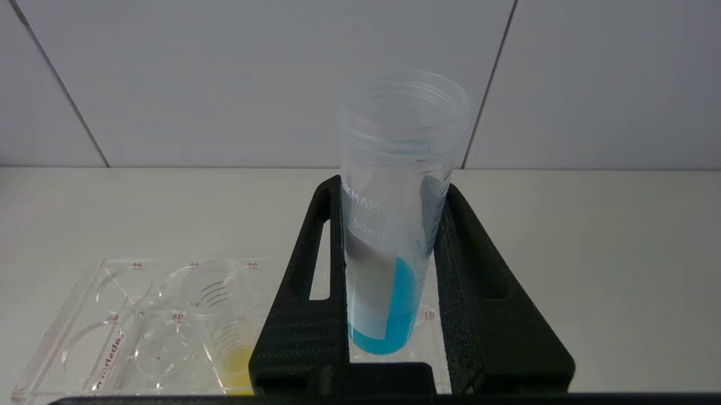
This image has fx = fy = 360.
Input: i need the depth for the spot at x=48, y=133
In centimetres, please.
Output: 36.6 centimetres
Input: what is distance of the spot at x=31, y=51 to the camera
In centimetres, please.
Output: 30.7 centimetres
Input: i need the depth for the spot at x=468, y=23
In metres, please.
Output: 0.308 metres
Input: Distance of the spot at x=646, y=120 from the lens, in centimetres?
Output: 38.4 centimetres
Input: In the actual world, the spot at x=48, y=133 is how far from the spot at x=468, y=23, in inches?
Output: 16.6 inches
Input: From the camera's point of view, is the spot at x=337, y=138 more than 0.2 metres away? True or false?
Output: True
